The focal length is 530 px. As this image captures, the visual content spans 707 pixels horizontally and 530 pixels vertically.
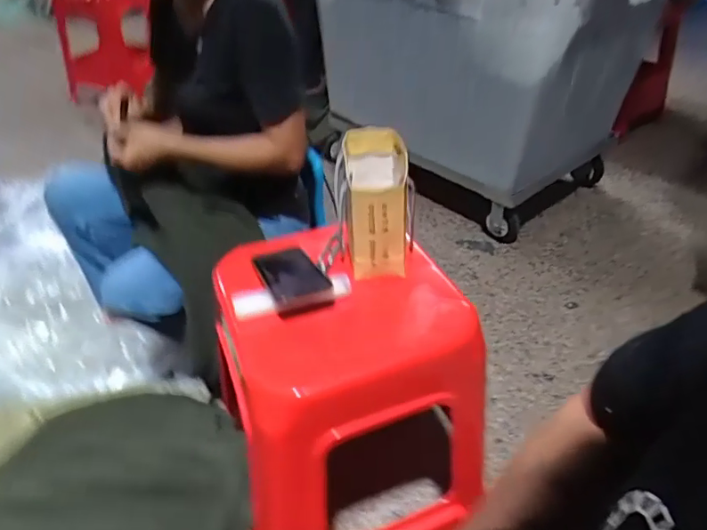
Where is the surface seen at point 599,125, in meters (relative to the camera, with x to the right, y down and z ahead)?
(0.775, -0.439, 1.673)

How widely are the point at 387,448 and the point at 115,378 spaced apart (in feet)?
2.263

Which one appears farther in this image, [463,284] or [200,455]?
[463,284]

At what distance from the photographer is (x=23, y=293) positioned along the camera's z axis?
1.543 meters

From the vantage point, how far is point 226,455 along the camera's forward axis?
0.815 metres

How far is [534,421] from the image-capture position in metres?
1.146

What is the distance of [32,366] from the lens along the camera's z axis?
4.097 ft

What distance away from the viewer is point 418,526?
789 millimetres

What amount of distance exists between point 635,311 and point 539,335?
0.294m

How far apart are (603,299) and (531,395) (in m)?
0.428

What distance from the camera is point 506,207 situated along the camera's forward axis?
1517mm

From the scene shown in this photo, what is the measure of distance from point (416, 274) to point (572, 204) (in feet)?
4.191

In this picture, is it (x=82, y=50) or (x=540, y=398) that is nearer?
(x=540, y=398)

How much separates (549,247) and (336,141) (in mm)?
919

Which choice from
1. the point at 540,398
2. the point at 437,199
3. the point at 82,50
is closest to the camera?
the point at 540,398

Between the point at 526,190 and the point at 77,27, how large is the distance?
203.9cm

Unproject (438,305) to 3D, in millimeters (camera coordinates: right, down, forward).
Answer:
(113, 54, 704)

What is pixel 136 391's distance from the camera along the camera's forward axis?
1244 millimetres

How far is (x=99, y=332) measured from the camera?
4.422 feet

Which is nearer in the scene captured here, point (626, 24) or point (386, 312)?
point (386, 312)

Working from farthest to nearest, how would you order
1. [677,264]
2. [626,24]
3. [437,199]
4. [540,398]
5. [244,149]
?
[437,199], [677,264], [626,24], [540,398], [244,149]

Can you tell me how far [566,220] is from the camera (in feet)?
5.775

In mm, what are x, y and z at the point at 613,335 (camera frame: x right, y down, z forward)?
(660, 180, 1351)
